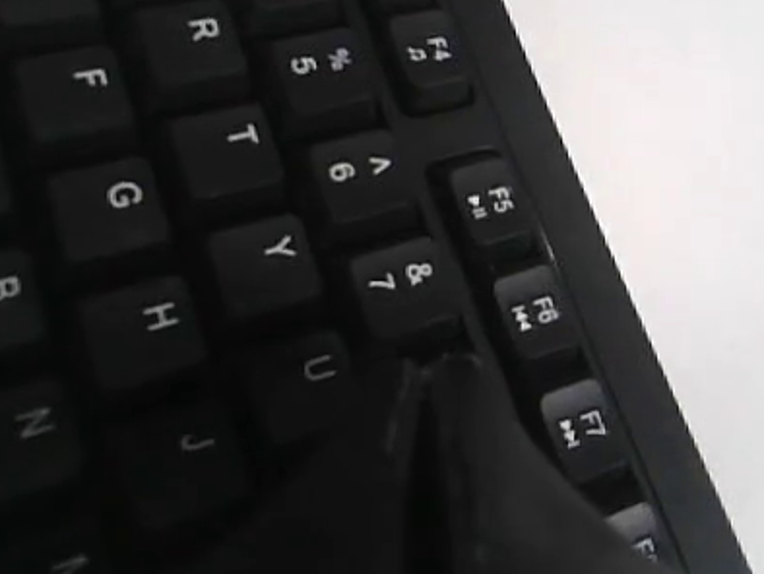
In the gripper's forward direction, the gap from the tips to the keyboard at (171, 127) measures 4 centimeters.
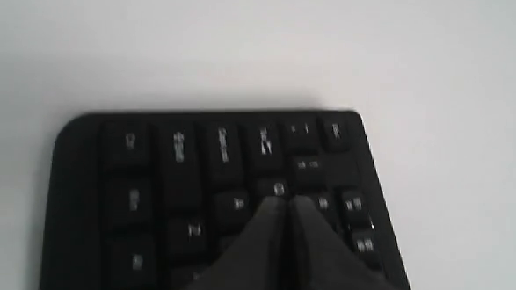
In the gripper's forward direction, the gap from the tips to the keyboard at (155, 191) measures 5 centimeters.
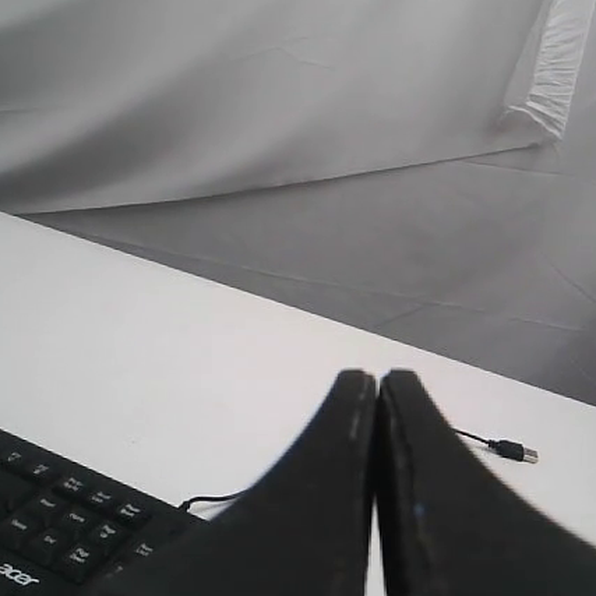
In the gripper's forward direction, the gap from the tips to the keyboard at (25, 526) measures 19 centimeters.
